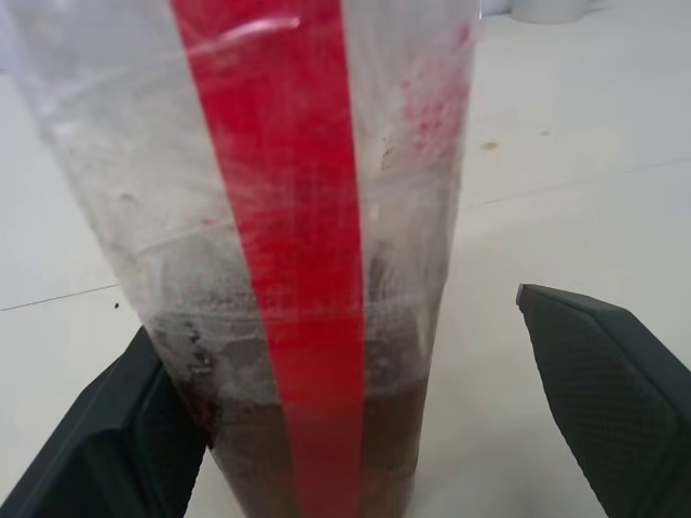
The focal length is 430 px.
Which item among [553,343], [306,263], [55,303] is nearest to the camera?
[306,263]

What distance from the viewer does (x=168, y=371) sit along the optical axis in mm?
66

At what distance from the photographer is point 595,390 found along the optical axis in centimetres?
7.1

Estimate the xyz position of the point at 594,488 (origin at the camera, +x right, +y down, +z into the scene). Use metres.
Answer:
(0.042, 0.040, 0.072)

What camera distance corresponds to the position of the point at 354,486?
7.4cm

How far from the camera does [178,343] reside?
0.202 ft

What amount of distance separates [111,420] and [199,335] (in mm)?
16

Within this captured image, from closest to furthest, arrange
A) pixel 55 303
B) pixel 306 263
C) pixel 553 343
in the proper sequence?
pixel 306 263 → pixel 553 343 → pixel 55 303

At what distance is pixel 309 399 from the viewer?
0.200 ft

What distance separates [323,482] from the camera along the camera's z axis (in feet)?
0.231

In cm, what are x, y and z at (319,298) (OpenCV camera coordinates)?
(-0.4, 0.5, 5.6)

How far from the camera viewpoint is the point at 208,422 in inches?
2.68

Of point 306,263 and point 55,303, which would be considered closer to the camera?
point 306,263

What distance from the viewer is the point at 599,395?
7.0cm

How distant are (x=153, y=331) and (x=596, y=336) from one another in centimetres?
7.1

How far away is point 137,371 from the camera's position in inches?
2.54

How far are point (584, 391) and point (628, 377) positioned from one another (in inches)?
0.47

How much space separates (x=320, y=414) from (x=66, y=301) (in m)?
0.167

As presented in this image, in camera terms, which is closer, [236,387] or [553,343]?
[236,387]

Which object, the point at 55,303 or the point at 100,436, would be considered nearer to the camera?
the point at 100,436

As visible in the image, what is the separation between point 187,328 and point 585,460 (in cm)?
7.1

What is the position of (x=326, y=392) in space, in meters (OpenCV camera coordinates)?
(-0.003, 0.019, 0.061)
